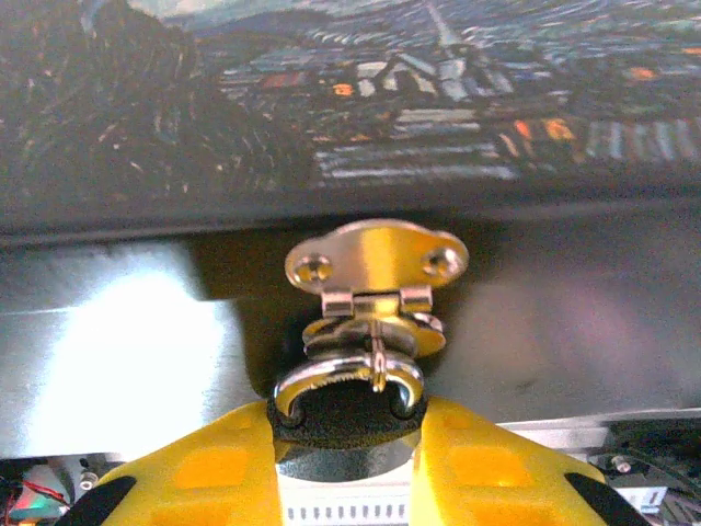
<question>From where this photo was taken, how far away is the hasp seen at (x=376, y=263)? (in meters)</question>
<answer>0.057</answer>
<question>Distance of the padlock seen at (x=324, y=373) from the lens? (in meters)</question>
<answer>0.068</answer>
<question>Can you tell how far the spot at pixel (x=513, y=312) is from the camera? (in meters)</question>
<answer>0.068</answer>
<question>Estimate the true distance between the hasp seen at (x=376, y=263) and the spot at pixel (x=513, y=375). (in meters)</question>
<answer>0.048</answer>
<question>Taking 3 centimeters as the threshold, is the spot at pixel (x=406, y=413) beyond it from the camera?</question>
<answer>Yes.</answer>
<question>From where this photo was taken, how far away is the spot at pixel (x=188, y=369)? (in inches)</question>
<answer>3.0</answer>
